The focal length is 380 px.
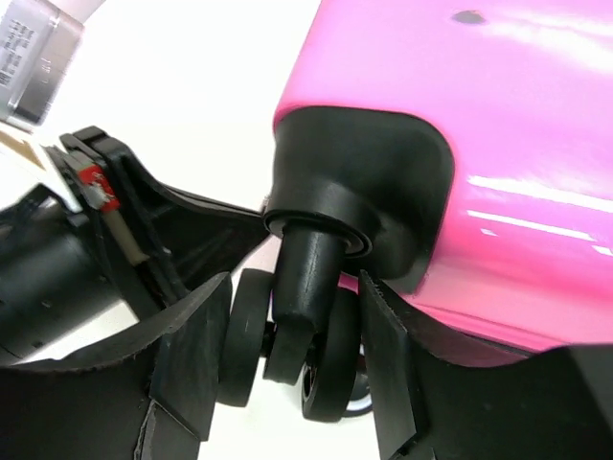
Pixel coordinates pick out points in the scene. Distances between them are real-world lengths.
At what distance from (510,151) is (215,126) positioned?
14.54 inches

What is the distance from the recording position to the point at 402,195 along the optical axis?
0.439 feet

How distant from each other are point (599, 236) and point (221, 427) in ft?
0.960

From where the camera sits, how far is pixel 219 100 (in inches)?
17.79

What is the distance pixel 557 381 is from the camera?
1.44 inches

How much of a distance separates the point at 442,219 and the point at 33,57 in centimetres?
15.2

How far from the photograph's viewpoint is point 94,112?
0.469 meters

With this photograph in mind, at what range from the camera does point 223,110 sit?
44.4cm

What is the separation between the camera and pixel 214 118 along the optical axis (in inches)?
17.36

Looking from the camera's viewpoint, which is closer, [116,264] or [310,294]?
[310,294]

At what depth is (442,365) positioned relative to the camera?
0.061 metres

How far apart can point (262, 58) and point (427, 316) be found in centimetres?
45.2

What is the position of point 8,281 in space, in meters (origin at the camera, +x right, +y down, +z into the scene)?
(-0.121, 0.020, 0.151)

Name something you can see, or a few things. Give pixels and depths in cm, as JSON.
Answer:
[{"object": "black twin caster wheel", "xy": [285, 342], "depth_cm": 13.3}]

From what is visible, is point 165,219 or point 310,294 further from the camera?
point 165,219

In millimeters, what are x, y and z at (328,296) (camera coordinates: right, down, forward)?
(7, 23, 134)

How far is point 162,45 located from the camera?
19.88 inches

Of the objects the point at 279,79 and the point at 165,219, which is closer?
the point at 165,219
